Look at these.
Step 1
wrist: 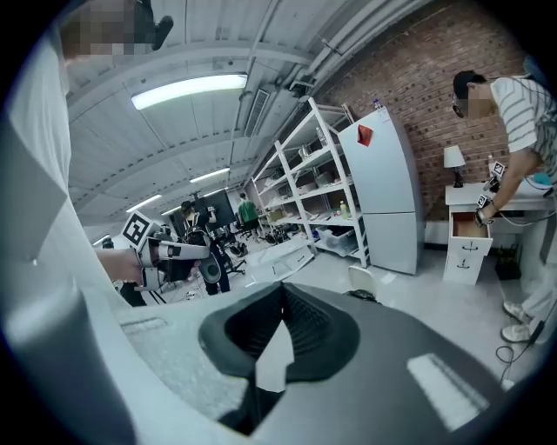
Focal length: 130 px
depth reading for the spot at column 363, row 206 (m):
1.19
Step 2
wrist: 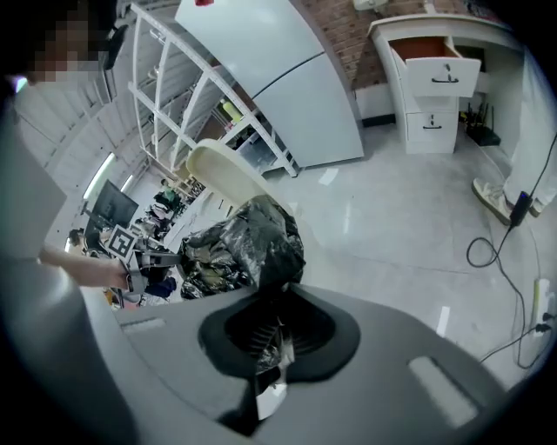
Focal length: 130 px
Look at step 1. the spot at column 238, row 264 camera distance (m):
2.59
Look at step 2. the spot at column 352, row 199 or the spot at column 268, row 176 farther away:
spot at column 268, row 176
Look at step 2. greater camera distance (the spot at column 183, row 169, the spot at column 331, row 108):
spot at column 183, row 169
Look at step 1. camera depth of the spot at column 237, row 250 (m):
3.30
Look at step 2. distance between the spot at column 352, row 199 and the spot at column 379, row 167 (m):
0.30
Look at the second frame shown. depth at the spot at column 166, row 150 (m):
2.26
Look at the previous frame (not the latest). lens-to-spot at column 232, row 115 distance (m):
1.98
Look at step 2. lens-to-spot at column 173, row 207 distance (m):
3.76
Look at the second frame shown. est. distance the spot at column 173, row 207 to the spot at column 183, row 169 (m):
2.48
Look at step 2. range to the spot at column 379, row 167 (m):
0.68
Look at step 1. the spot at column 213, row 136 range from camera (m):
2.30
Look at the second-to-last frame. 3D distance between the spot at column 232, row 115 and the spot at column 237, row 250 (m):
3.07
